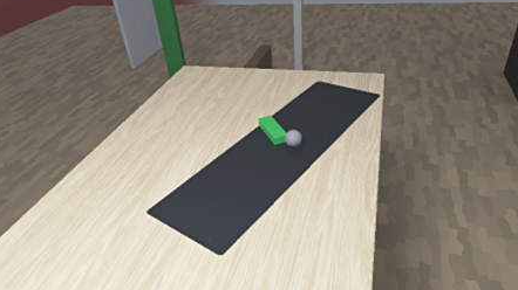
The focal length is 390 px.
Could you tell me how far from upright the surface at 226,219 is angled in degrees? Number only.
90

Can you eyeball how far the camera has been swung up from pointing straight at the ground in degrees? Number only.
56

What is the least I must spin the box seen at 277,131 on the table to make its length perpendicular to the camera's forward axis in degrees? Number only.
68

